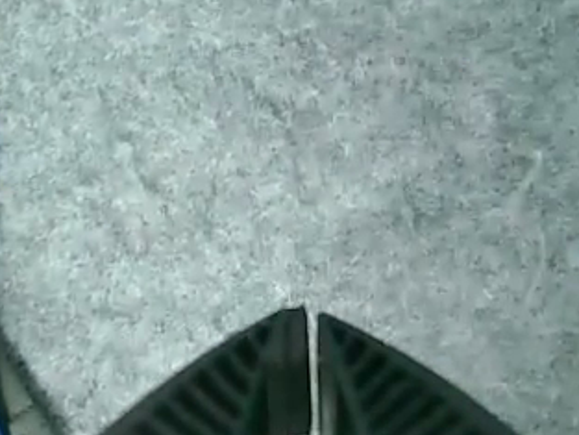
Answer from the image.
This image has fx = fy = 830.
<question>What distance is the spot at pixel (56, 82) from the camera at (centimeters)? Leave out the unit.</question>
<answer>23.2</answer>
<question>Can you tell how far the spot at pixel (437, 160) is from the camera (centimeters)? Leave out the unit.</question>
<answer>22.5</answer>
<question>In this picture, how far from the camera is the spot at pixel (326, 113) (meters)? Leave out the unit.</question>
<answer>0.226</answer>
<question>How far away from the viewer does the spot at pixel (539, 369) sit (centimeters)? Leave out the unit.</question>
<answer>23.8</answer>
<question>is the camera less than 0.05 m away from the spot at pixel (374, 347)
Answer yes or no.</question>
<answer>No</answer>
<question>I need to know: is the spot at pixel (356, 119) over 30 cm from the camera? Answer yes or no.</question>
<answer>No</answer>
